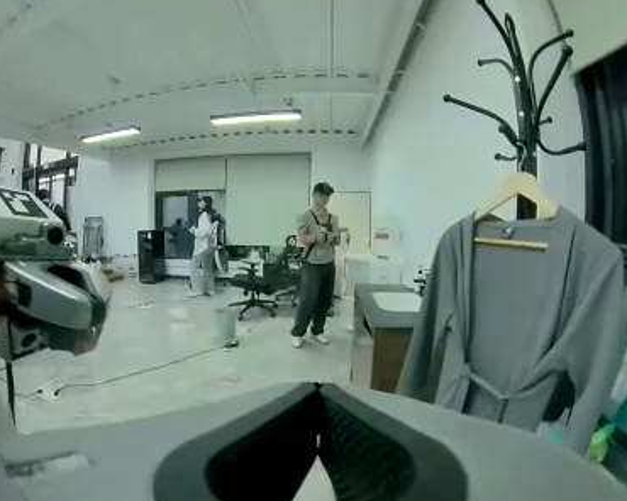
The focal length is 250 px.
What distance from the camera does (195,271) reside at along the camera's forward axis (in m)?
3.618

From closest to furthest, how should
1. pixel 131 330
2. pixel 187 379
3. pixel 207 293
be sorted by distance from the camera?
pixel 187 379, pixel 131 330, pixel 207 293

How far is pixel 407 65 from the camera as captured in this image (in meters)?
2.081

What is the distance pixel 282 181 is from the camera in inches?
172.94

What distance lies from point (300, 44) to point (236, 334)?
9.667ft

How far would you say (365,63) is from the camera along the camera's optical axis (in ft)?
7.557

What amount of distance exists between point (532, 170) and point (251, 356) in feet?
7.378

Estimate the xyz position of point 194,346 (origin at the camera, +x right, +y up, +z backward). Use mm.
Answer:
(-1125, -896, -2203)

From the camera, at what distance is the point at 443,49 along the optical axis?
1.297 meters

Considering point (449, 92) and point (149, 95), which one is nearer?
point (449, 92)

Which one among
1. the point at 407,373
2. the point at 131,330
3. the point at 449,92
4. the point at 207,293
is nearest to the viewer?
the point at 407,373

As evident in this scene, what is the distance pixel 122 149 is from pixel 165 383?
4.876 meters

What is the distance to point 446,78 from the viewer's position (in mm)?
1313

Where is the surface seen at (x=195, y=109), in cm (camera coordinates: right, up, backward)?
(-169.1, 202.2, -322.1)

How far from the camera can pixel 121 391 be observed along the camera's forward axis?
4.599 ft

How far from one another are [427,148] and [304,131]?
299.4cm

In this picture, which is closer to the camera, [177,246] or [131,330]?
[131,330]

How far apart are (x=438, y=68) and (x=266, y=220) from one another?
11.641 feet

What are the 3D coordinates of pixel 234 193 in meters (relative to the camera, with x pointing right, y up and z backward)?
(-1.419, 1.021, -4.448)

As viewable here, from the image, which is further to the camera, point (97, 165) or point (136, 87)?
point (97, 165)

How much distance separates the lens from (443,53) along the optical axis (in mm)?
1306

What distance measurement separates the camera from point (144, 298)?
3.473 metres

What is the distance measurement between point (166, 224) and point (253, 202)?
175.9cm
